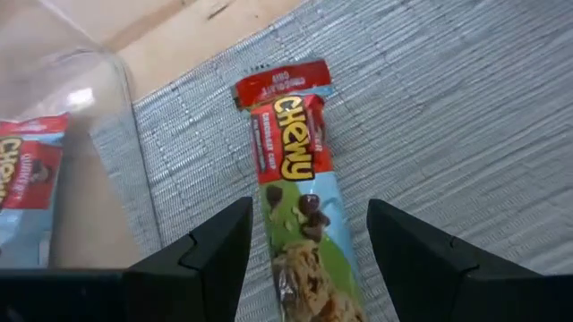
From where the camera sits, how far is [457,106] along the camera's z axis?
0.12 m

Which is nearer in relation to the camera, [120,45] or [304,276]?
[304,276]

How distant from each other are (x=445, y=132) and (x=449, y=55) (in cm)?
3.4

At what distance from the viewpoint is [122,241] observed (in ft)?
0.44

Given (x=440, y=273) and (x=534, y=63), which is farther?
(x=534, y=63)

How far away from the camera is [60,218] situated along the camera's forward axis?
5.54 inches

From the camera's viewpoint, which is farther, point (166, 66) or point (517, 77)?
point (166, 66)

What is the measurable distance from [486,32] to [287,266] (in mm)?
126

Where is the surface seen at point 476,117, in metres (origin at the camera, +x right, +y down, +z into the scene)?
(0.077, -0.019, 0.118)

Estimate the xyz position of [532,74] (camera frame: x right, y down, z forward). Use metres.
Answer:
(0.099, -0.036, 0.116)

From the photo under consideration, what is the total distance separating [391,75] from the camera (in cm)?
12.5

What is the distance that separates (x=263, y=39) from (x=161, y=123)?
2.49 inches

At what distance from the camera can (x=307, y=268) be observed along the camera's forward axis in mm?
102

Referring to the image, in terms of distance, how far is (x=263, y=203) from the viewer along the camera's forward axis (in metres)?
0.11

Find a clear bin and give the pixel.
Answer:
(54, 179)

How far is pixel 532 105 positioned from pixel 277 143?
103 millimetres

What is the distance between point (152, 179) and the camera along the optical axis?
136 mm

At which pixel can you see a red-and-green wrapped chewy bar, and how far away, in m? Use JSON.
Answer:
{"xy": [295, 179], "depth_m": 0.106}

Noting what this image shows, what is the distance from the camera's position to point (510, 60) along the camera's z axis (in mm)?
118
